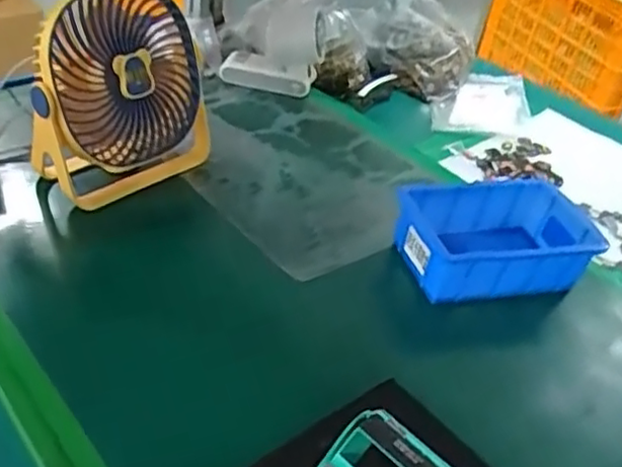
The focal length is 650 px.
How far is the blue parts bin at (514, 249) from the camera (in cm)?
55.3
